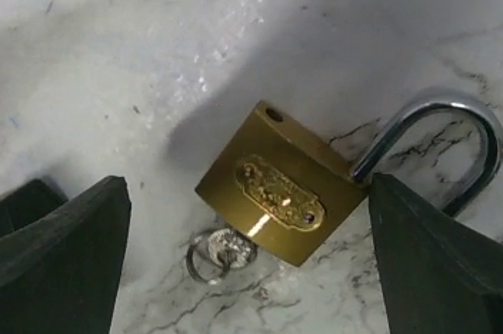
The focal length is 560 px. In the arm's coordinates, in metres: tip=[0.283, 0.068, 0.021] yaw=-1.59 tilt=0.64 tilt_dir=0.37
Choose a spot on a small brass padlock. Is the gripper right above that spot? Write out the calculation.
Small brass padlock: at (276, 183)
Going straight down, the gripper lands at: (249, 191)
Error right in the image ≈ 0.008 m
Error up in the image ≈ 0.004 m
Image right, in the arm's axes = (cos(yaw), sin(yaw)) = (cos(-1.59), sin(-1.59)) = (-0.019, -1.000)
Image up, in the arm's axes = (-sin(yaw), cos(yaw)) = (1.000, -0.019)
Move = error right × image right + error up × image up = 0.008 × (-0.019, -1.000) + 0.004 × (1.000, -0.019) = (0.004, -0.008) m
Goal = tip + move = (0.283, 0.068) + (0.004, -0.008) = (0.287, 0.060) m
Length of the move = √(0.004² + (-0.008)²) = 0.009 m
Lined up (within 0.02 m)? 0.009 < 0.02, so yes
